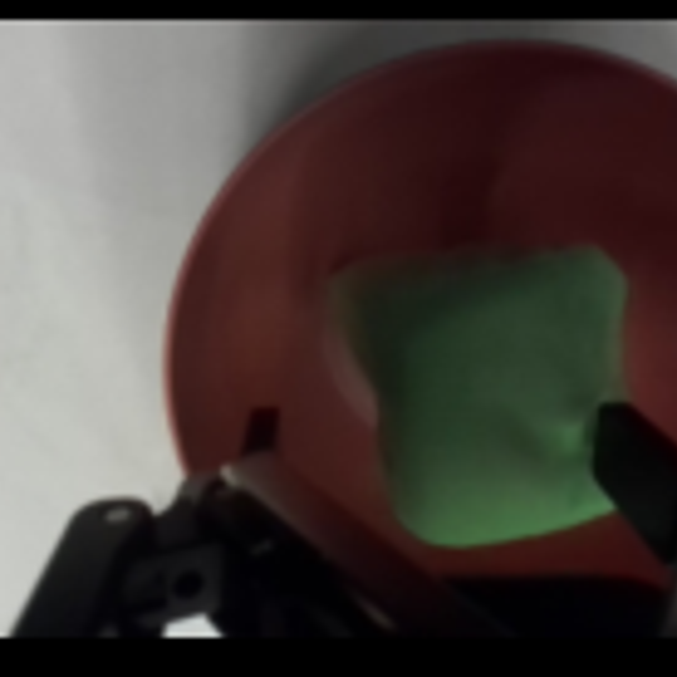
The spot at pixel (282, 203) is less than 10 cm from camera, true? no
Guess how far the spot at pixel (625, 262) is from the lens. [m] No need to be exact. 0.20 m
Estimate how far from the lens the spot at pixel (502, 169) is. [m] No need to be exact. 0.19 m
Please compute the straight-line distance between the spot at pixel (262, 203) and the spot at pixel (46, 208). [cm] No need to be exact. 9 cm
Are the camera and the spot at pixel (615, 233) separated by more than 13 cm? yes
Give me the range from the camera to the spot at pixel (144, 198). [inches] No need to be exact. 8 in
